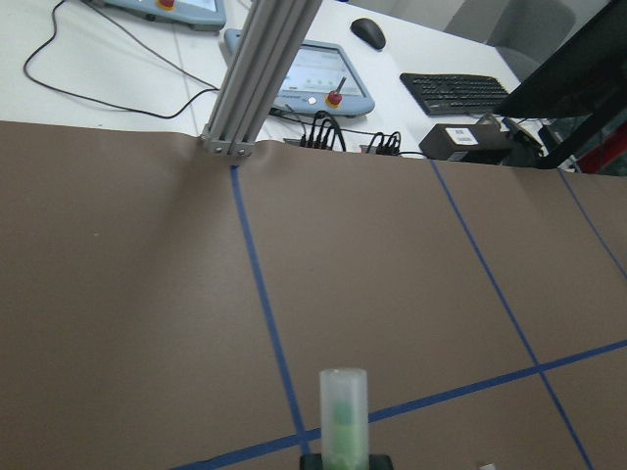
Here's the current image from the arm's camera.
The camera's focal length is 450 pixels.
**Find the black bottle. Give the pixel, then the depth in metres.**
Not in view.

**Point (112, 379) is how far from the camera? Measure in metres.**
0.41

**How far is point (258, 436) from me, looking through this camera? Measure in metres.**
0.44

